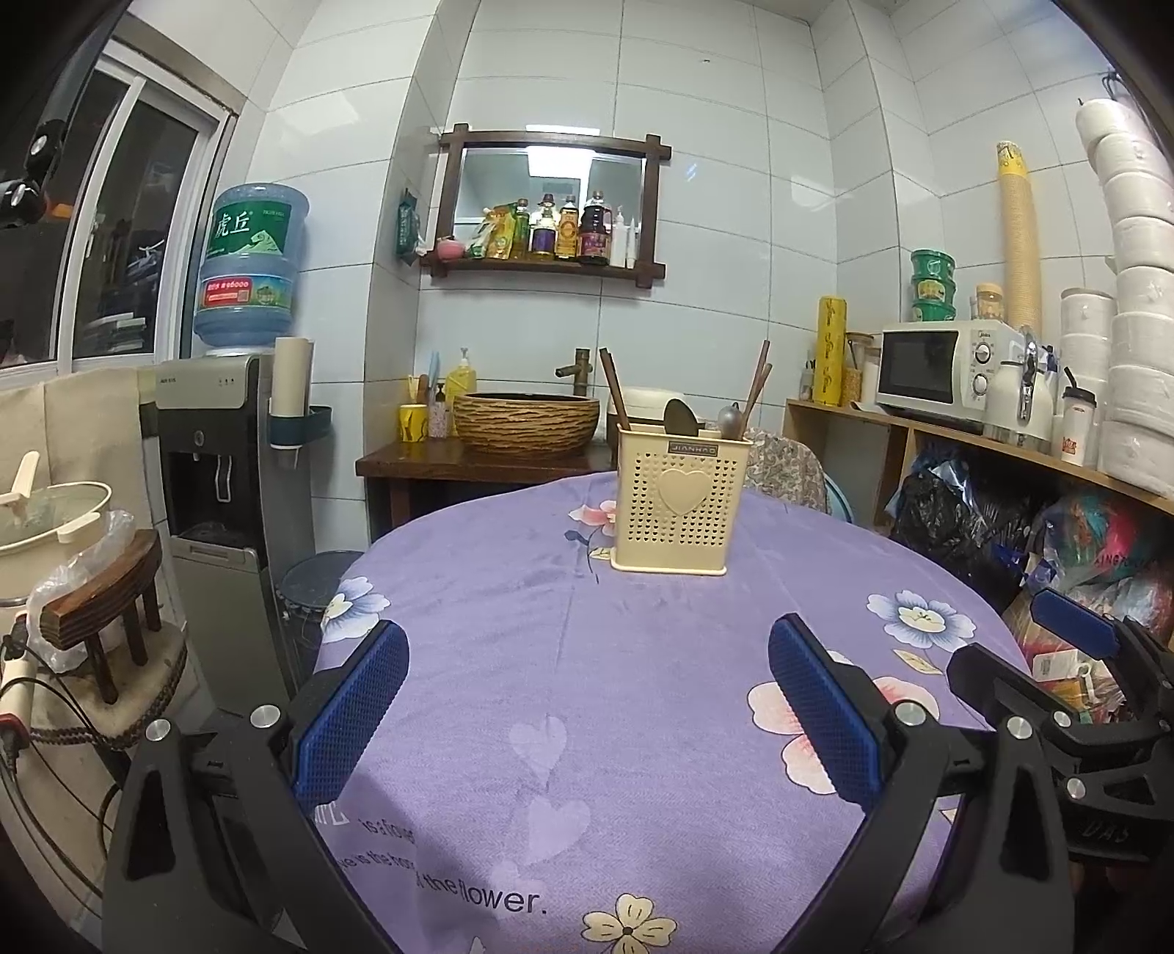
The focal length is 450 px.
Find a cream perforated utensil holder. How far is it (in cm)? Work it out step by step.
Pixel: (679, 494)
Endpoints: (617, 496), (737, 505)
Apparent size = √((737 - 617)² + (505 - 496)²) = 120 px
Actual size ≈ 13.2 cm
Depth = focal length · actual size / apparent size = 450 · 13.2 / 120 = 49.5 cm
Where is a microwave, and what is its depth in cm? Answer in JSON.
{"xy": [939, 369], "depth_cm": 84.0}
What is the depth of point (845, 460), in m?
1.406
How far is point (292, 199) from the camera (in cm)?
69.7
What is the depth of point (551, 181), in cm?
124.2
